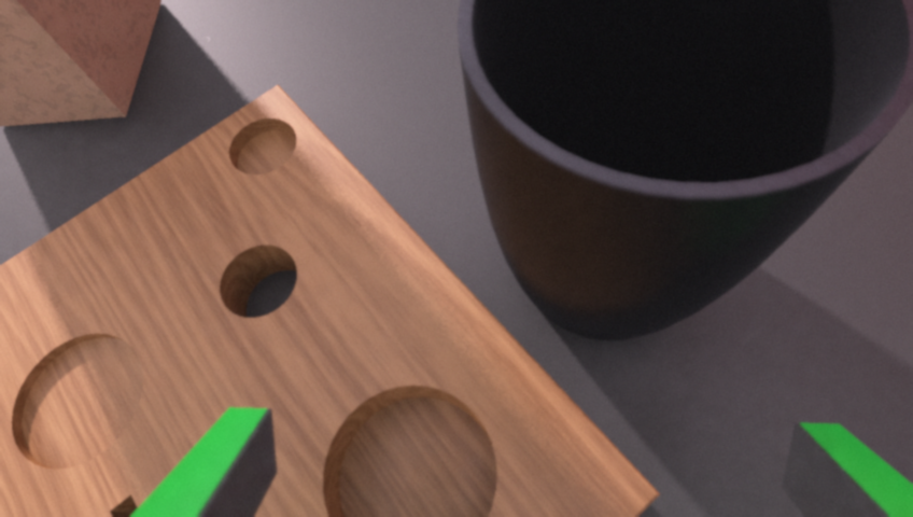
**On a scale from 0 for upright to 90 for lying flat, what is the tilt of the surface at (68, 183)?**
About 90°.

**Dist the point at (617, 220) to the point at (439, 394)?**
About 0.075 m.

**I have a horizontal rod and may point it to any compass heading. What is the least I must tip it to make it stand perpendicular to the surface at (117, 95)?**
About 0°.

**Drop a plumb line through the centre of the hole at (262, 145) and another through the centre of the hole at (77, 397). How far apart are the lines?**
About 0.081 m.

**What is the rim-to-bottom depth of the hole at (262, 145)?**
About 0.006 m.

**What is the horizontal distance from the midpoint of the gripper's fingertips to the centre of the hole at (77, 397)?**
About 0.109 m.

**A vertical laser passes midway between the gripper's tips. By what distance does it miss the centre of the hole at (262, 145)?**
About 0.115 m.

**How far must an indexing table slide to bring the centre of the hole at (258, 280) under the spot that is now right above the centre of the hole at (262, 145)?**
About 0.044 m.

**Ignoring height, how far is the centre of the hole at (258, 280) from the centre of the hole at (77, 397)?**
About 0.051 m.

